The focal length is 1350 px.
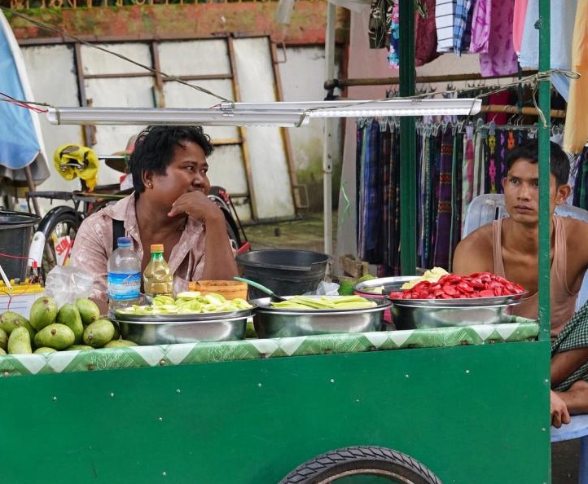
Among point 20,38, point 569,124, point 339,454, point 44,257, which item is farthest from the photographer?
point 20,38

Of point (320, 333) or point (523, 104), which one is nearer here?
point (320, 333)

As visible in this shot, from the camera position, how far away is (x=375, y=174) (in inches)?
300

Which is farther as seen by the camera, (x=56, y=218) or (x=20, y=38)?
(x=20, y=38)

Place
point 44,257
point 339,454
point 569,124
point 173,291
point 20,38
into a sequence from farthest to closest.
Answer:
1. point 20,38
2. point 44,257
3. point 569,124
4. point 173,291
5. point 339,454

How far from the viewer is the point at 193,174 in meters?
4.65

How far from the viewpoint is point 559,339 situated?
4.96 metres

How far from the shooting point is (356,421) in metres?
3.66

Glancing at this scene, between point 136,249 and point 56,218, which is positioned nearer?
point 136,249

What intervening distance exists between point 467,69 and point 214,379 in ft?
17.8

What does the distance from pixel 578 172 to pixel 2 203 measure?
4.64 meters

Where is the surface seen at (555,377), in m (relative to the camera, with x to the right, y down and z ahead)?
(0.95, 0.50, 4.93)

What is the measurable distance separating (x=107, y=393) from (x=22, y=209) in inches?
265

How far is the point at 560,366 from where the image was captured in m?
4.91

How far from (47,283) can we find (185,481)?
89 cm

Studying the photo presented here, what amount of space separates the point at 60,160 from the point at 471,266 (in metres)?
4.18

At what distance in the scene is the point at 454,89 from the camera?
7413mm

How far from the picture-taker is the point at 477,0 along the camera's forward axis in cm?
696

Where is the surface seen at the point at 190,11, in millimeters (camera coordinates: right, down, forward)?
(-866, -1925, 11287)

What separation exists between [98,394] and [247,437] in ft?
1.37

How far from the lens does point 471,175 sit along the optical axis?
688cm

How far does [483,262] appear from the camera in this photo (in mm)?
5073

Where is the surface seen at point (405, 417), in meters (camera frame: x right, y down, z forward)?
(0.30, 0.48, 3.70)
